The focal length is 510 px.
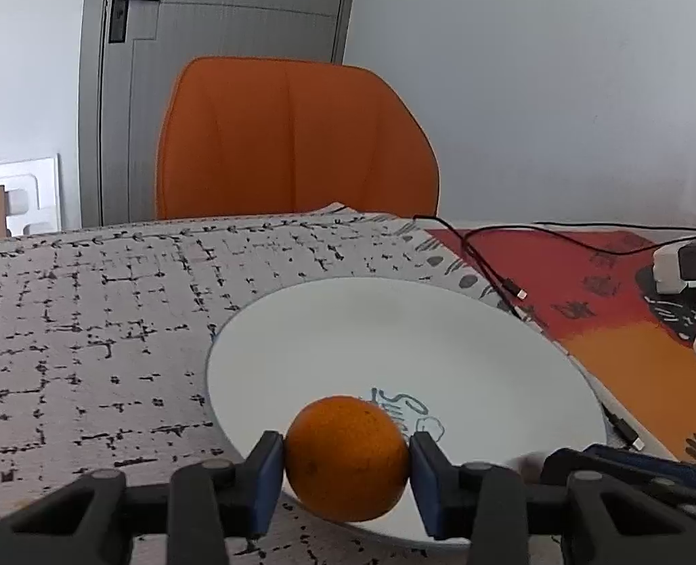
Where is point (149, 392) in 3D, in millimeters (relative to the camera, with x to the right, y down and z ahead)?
(-107, 58, 253)

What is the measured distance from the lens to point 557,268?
535mm

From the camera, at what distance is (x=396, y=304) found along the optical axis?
0.33 m

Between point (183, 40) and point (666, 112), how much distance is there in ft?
4.46

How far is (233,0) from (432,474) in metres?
1.67

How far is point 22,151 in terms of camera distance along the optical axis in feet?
4.34

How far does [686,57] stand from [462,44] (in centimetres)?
60.6

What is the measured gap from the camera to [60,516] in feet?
0.25

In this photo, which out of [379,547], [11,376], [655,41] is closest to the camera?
[379,547]

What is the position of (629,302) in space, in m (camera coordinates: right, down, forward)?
(0.309, 0.017, 0.491)

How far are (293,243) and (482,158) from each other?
0.82 metres

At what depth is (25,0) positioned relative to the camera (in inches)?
43.67

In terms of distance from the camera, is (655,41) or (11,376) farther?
(655,41)

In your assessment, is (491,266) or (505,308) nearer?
(505,308)

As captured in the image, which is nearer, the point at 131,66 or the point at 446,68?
the point at 446,68

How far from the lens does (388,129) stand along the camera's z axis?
0.82m

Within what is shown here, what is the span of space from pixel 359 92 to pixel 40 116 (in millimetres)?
1115

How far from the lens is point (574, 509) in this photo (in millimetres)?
82

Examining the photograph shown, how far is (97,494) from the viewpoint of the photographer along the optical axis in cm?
8.0

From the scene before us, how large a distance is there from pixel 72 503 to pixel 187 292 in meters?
0.28

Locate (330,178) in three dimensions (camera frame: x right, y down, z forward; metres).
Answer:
(-0.028, -0.169, 0.813)

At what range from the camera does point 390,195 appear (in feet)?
2.69

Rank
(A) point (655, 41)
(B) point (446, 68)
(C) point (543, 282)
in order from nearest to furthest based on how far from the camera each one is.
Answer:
(C) point (543, 282), (A) point (655, 41), (B) point (446, 68)
